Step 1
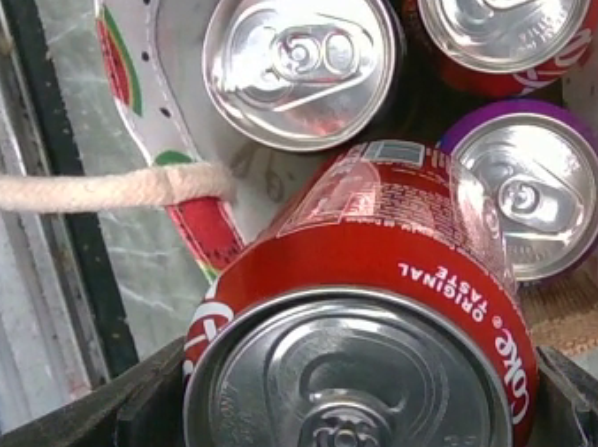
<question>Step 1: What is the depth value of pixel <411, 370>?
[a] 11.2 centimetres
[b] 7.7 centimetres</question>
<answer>[a] 11.2 centimetres</answer>
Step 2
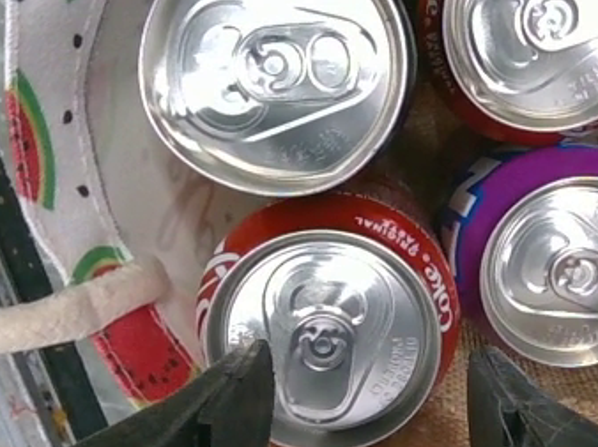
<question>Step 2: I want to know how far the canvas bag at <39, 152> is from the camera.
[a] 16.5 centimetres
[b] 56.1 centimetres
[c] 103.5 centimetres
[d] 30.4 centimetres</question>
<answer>[a] 16.5 centimetres</answer>
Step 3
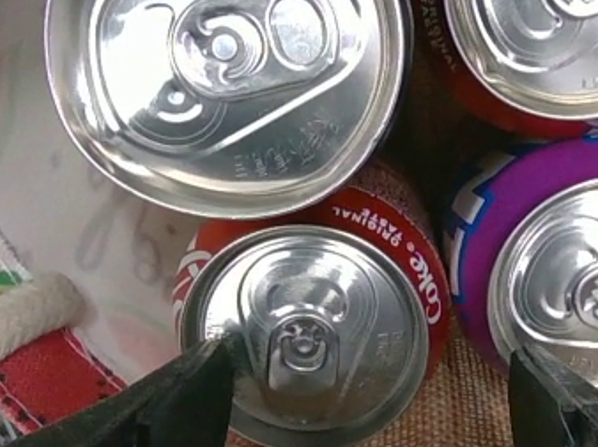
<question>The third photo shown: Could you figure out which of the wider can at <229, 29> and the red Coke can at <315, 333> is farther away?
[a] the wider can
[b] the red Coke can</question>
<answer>[b] the red Coke can</answer>
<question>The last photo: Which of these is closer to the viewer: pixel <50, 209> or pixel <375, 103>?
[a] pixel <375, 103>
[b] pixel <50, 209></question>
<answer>[a] pixel <375, 103></answer>
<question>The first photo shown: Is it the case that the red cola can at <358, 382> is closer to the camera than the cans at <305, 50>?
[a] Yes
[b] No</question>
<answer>[a] Yes</answer>
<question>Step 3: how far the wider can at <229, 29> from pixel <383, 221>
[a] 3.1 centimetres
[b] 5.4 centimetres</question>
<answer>[b] 5.4 centimetres</answer>
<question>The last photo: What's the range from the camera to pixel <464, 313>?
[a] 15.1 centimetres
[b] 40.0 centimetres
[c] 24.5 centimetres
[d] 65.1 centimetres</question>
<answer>[a] 15.1 centimetres</answer>
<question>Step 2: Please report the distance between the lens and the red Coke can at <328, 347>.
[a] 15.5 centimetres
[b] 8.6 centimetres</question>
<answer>[a] 15.5 centimetres</answer>
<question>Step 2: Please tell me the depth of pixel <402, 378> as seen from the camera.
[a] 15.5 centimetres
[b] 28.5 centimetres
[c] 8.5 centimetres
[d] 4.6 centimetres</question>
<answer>[a] 15.5 centimetres</answer>
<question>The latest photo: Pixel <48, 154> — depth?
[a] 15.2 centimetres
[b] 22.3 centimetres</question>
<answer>[a] 15.2 centimetres</answer>
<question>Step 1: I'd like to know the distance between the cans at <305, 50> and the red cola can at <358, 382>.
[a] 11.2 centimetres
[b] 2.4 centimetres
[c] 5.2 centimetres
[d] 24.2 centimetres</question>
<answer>[a] 11.2 centimetres</answer>
